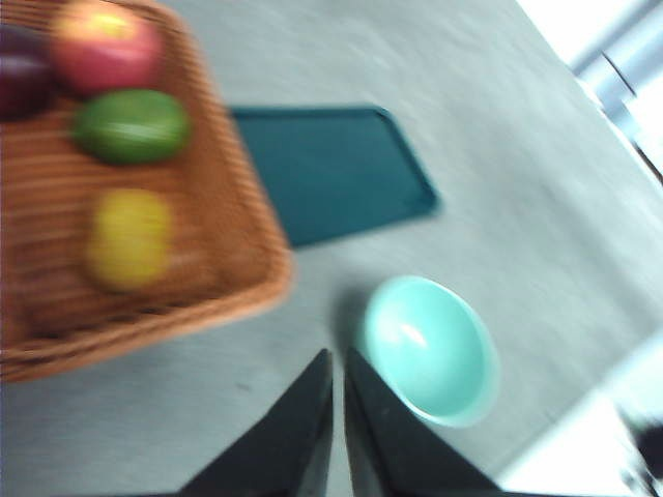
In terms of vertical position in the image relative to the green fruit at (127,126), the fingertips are further down.
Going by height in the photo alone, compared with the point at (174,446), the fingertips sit higher.
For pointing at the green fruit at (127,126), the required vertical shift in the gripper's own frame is up.
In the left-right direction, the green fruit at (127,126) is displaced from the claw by 15.3 centimetres left.
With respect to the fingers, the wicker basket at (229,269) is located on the left.
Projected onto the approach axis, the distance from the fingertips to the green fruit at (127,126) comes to 24.4 centimetres.
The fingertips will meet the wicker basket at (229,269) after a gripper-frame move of 8.5 centimetres left, 7.0 centimetres down and 22.7 centimetres forward.
